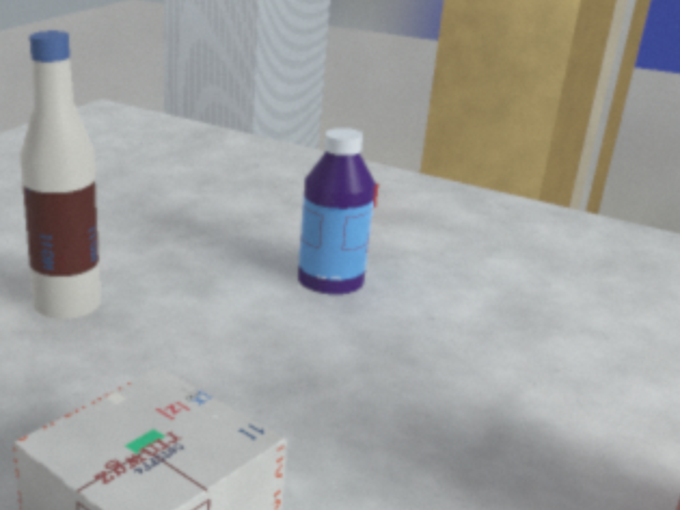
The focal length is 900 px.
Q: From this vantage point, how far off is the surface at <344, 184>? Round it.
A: The depth at the surface at <344, 184> is 78 cm.
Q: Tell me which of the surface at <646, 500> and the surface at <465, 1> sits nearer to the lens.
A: Comparing how far the surface at <646, 500> and the surface at <465, 1> are from the camera, the nearer is the surface at <646, 500>.
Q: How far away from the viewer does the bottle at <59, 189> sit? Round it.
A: The z-distance from the camera to the bottle at <59, 189> is 69 cm.
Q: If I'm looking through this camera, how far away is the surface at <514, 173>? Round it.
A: The depth of the surface at <514, 173> is 273 cm.
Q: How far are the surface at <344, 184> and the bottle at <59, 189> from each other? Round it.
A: The distance from the surface at <344, 184> to the bottle at <59, 189> is 24 cm.
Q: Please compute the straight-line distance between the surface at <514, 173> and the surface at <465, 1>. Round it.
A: The segment joining the surface at <514, 173> and the surface at <465, 1> has a length of 49 cm.
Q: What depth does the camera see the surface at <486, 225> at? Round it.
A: Looking through the camera, the surface at <486, 225> is about 98 cm away.
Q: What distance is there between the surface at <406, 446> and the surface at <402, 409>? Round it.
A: Measured point to point, the surface at <406, 446> and the surface at <402, 409> are 4 cm apart.
